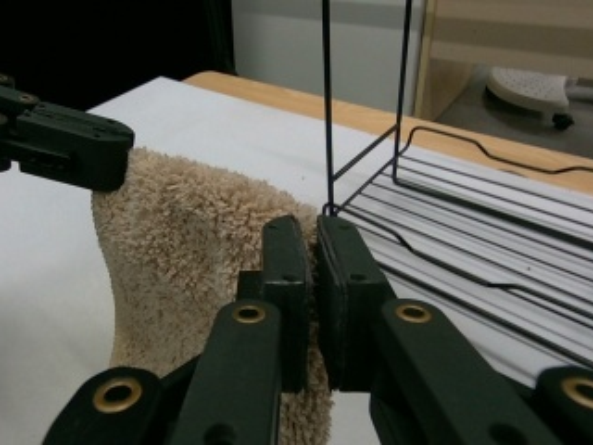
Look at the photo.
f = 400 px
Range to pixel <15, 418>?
24.1 cm

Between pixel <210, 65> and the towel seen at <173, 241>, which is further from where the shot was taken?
Pixel <210, 65>

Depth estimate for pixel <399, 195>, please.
38.8 cm

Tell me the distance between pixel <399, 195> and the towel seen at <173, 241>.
28.6 cm

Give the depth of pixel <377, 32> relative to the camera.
147.6 cm

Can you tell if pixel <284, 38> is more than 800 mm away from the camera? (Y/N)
Y

